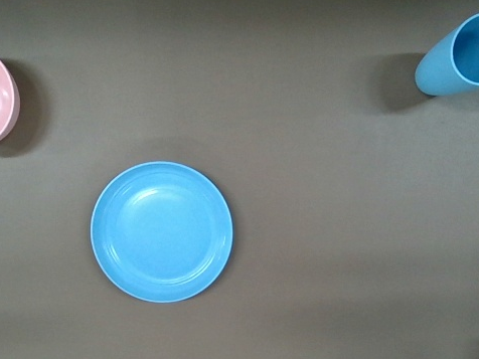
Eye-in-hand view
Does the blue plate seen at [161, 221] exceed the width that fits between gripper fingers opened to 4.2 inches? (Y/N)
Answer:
Y
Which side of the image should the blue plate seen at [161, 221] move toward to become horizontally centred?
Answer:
Right
